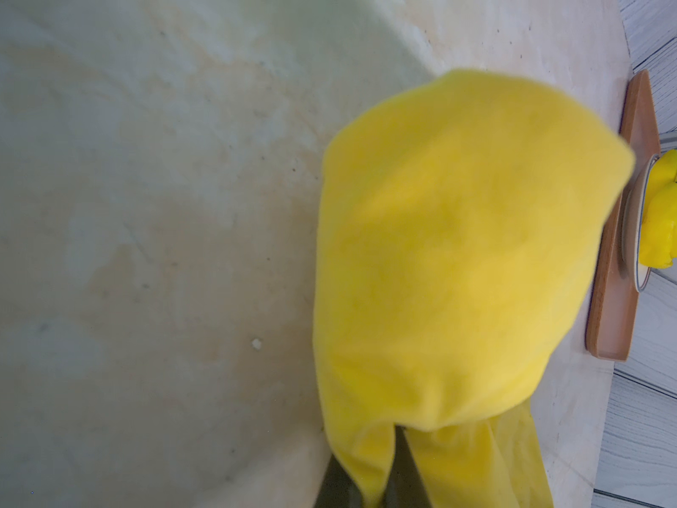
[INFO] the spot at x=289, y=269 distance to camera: 10.2 cm
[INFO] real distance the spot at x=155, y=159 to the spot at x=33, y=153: 2.2 cm
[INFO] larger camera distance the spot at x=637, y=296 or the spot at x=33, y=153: The spot at x=637, y=296
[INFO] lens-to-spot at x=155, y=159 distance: 7.9 cm
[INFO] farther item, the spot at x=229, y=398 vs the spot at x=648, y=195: The spot at x=648, y=195
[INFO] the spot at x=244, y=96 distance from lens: 9.0 cm
